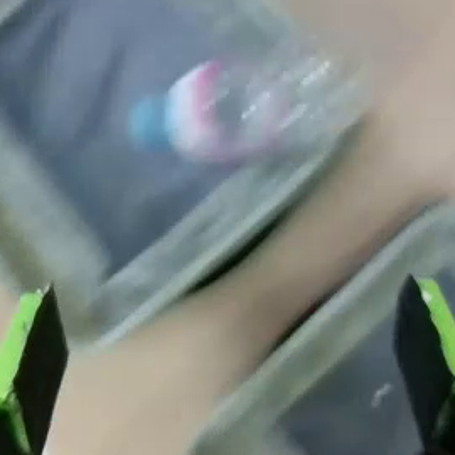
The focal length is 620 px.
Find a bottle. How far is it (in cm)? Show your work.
Location: (228, 112)
Edge pixels: (239, 60), (249, 159)
Apparent size = sqrt((249 - 239)**2 + (159 - 60)**2) = 100 px
Physical size ~ 5.3 cm
Depth = focal length * physical size / apparent size = 620 * 5.3 / 100 = 32.9 cm
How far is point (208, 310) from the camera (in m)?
0.407
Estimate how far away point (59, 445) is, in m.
0.427
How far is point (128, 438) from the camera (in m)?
0.414
